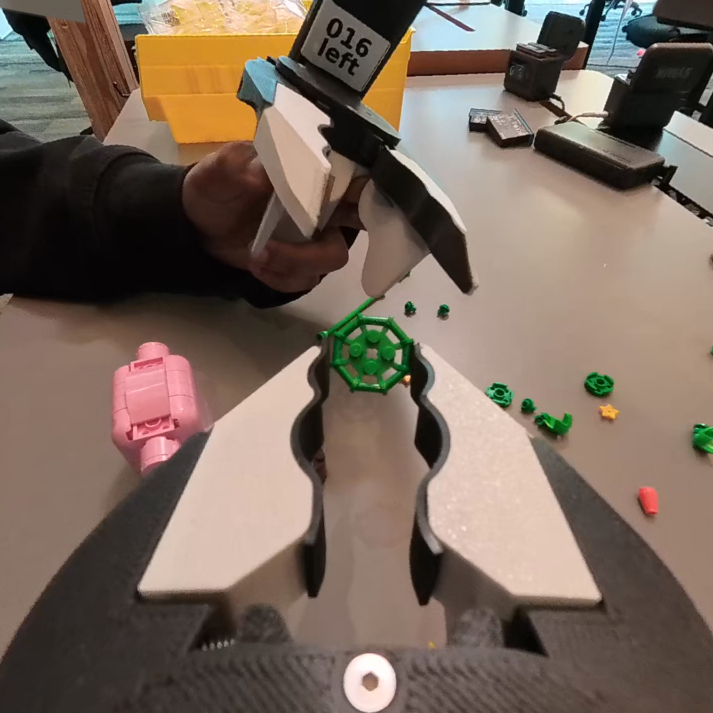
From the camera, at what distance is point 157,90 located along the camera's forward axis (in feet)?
1.59

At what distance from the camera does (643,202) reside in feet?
1.38

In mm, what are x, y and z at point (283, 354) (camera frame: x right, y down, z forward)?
(-46, 1, 279)

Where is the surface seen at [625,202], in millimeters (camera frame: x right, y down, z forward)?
(264, -147, 422)

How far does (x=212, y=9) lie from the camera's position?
0.56 meters

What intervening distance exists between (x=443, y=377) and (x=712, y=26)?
33.3 centimetres

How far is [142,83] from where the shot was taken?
47.7 centimetres

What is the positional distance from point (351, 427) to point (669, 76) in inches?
22.82

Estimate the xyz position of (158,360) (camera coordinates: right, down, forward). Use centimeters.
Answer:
(-9.4, 0.4, 20.9)

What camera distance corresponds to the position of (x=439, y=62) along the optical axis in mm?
749

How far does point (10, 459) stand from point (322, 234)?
0.657ft

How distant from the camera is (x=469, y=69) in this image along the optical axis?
76.2 centimetres

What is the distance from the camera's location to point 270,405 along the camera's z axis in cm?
10.2

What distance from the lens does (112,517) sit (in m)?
0.07

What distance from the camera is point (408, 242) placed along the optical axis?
0.20 m
